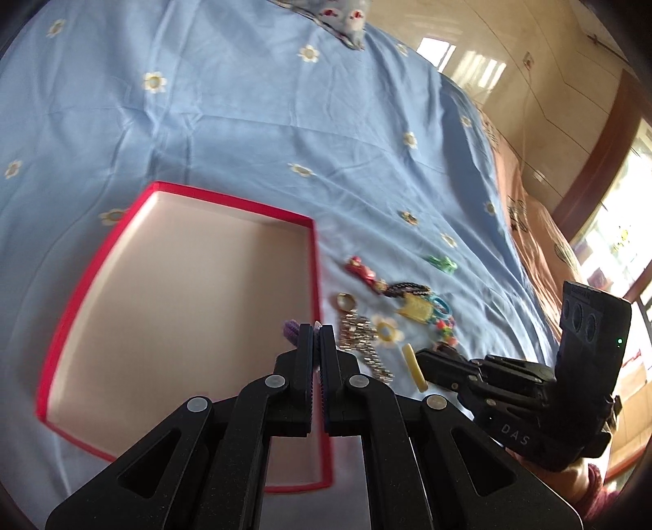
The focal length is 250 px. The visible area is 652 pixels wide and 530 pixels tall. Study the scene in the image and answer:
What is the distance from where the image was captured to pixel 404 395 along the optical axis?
0.686 feet

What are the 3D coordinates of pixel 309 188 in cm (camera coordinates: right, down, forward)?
(-0.9, -12.8, 39.0)

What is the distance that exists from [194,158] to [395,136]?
0.46 metres

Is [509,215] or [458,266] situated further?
[509,215]

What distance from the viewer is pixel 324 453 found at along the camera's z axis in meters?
0.14

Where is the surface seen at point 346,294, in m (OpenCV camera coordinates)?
(0.035, 0.030, 0.279)

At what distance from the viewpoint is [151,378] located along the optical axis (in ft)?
0.48

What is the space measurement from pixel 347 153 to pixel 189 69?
370 millimetres

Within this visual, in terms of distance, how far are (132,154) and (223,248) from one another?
0.851 ft

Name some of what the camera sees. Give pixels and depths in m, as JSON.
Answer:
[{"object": "shallow red box", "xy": [312, 261], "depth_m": 0.269}]

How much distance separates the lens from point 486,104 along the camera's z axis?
136.9 centimetres

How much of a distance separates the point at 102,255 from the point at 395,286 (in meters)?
0.34

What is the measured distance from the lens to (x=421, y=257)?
37.8cm

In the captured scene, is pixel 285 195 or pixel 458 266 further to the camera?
pixel 458 266

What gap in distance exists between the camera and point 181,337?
181 mm

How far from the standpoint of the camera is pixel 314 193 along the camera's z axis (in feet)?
1.27

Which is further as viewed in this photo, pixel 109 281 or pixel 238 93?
pixel 238 93

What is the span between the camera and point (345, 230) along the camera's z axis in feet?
1.14
